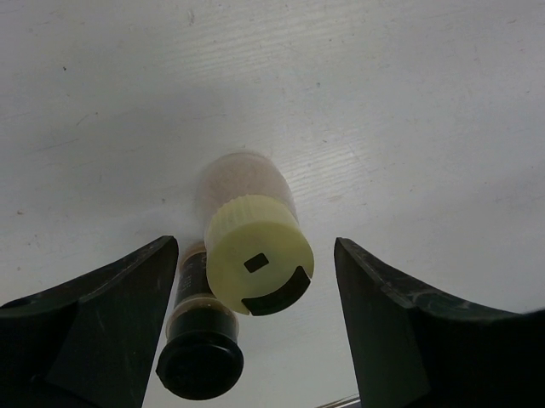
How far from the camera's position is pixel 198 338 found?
155 millimetres

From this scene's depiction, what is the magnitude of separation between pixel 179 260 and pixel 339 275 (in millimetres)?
145

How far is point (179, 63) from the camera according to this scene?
0.677ft

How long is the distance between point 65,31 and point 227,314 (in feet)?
0.614

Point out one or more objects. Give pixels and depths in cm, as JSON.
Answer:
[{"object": "black-capped jar", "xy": [200, 361], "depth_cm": 15.7}, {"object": "cream-capped jar", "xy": [257, 255], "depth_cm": 13.9}, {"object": "table", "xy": [409, 103], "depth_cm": 23.6}]

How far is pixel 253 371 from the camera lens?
298 millimetres

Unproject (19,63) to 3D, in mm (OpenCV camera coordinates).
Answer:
(-145, -85, 194)

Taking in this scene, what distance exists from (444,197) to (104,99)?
0.843 feet

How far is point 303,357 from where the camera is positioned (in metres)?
0.301

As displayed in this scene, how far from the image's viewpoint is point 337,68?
221 millimetres

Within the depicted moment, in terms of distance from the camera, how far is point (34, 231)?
9.00 inches

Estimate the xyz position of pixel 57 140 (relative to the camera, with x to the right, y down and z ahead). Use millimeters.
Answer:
(-133, -43, 211)

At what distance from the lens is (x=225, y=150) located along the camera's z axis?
229 millimetres

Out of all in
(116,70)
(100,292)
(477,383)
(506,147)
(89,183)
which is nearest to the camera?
(477,383)

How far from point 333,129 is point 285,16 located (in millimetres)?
78

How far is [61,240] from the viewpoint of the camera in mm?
233

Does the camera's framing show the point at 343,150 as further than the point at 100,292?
Yes

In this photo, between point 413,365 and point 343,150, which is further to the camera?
point 343,150
